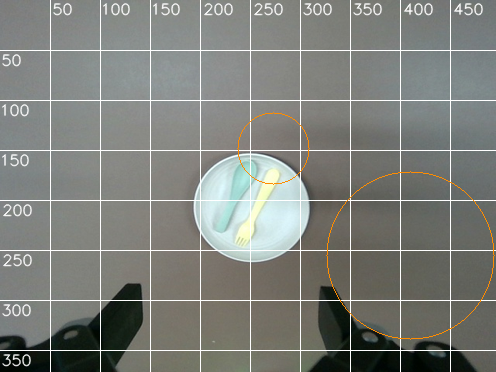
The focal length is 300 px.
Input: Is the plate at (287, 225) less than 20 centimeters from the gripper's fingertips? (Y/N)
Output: N
